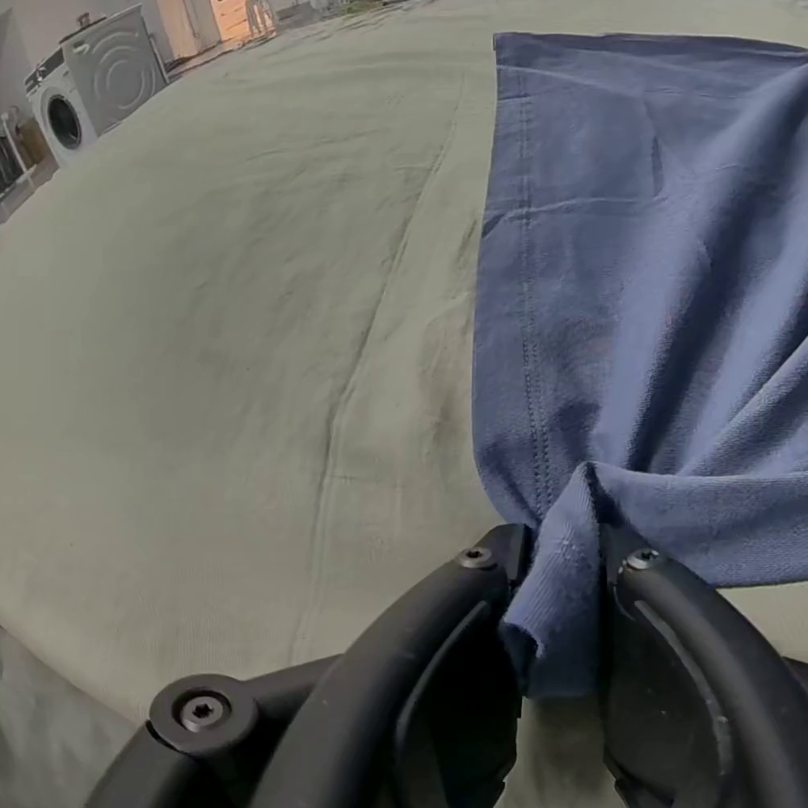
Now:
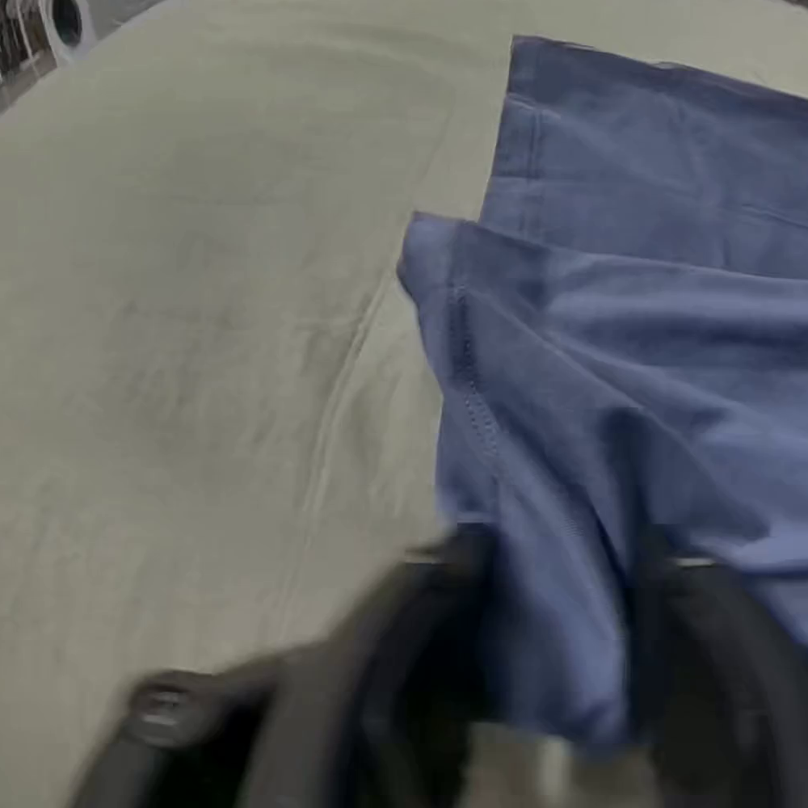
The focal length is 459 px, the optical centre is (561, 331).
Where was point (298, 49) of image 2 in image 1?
[339, 73]
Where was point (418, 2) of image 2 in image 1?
[417, 35]
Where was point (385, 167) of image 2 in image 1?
[436, 105]
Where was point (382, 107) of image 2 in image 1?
[421, 85]
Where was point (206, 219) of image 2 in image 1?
[321, 146]
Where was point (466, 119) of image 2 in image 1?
[480, 81]
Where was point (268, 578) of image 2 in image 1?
[408, 244]
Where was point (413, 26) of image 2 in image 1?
[421, 47]
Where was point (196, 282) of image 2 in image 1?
[328, 166]
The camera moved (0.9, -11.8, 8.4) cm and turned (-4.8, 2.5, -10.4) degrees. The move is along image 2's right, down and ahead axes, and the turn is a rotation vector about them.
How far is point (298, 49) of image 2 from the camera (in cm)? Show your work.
Same point in image 1: (339, 73)
Lens distortion: too large to triangulate
Depth by eye: about 26.1 cm
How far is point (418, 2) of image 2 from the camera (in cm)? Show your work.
Same point in image 1: (417, 35)
Lens distortion: too large to triangulate
Depth by eye: about 33.9 cm
